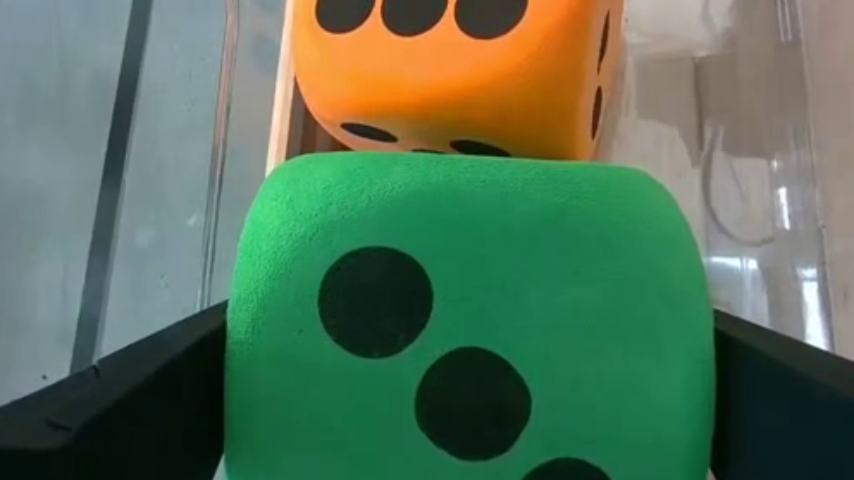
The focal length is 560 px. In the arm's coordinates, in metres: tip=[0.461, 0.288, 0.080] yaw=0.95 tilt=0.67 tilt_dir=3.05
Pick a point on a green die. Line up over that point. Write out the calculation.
Green die: pixel (465, 369)
Going straight down, the gripper lands at: (459, 315)
Gap right in the picture: about 0.009 m
Gap up in the picture: about -0.009 m
Picture right, in the arm's axes = (cos(yaw), sin(yaw)) = (cos(0.95), sin(0.95)) = (0.582, 0.813)
Picture up, in the arm's axes = (-sin(yaw), cos(yaw)) = (-0.813, 0.582)
Move = gap right * picture right + gap up * picture up = 0.009 * (0.582, 0.813) + (-0.009) * (-0.813, 0.582) = (0.013, 0.002) m
Goal = tip + move = (0.461, 0.288) + (0.013, 0.002) = (0.474, 0.290) m
Distance to move = sqrt(0.013^2 + 0.002^2) = 0.013 m
Lined up before moving (within 0.02 m)? 0.013 < 0.02, so yes
